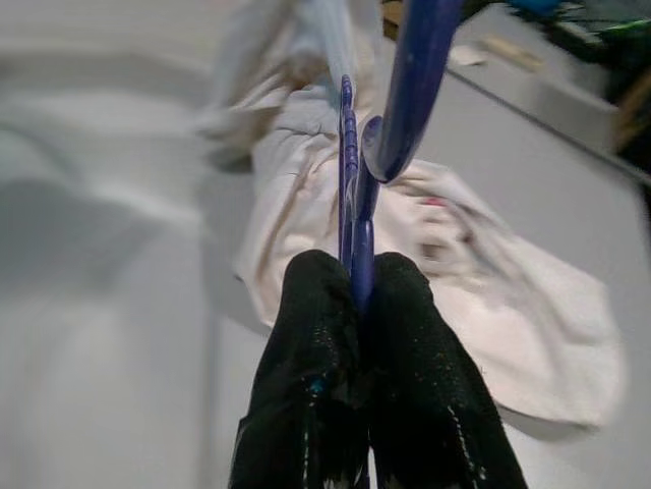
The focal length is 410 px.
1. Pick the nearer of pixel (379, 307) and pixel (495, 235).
Pixel (379, 307).
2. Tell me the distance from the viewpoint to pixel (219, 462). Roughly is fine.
~19 centimetres.
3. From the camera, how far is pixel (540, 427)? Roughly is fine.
~26 centimetres.
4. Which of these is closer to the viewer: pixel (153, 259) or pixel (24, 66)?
Pixel (153, 259).
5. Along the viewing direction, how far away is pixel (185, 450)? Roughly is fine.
~19 centimetres.
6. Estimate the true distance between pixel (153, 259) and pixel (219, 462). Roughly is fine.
~12 centimetres.
